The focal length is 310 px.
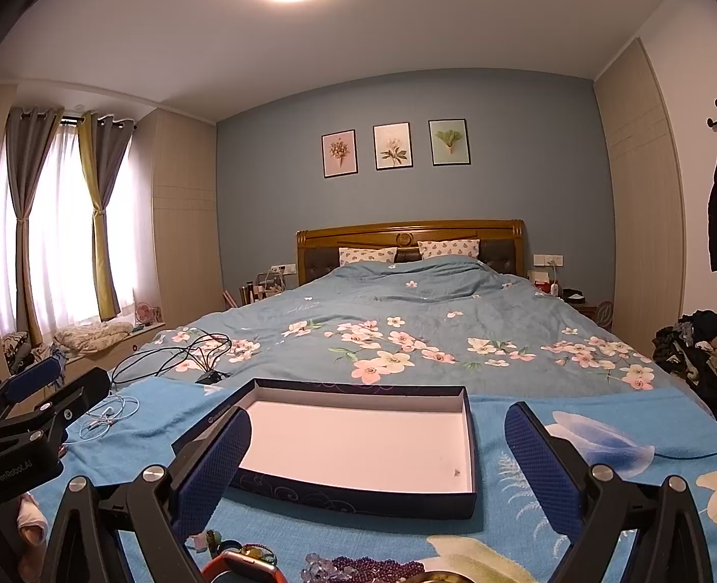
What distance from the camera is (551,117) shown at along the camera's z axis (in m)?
1.890

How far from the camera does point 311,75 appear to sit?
7.134ft

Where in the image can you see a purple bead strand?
[369, 570]

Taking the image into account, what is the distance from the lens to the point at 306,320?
1.067 meters

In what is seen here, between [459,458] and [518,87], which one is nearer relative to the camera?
[459,458]

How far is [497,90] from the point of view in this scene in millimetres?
1987

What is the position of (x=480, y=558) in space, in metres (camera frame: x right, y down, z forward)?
(0.082, 0.182, 0.143)

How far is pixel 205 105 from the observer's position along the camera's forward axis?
2297 mm

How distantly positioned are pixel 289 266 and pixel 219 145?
1.574 m

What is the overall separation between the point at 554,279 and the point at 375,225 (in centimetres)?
147.8

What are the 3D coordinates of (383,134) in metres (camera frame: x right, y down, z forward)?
(0.185, -1.287, 2.318)

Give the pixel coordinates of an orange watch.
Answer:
(252, 580)

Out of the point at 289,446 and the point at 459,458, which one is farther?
the point at 289,446

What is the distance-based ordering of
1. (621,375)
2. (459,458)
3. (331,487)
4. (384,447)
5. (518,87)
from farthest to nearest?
1. (518,87)
2. (621,375)
3. (384,447)
4. (459,458)
5. (331,487)

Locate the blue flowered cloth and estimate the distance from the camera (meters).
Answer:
[616, 450], 0.207 meters

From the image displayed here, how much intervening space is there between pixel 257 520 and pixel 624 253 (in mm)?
2683

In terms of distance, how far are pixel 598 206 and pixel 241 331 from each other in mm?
2628

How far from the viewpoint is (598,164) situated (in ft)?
5.993

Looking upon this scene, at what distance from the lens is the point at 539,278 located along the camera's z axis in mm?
2129

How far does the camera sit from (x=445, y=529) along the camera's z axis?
0.586ft
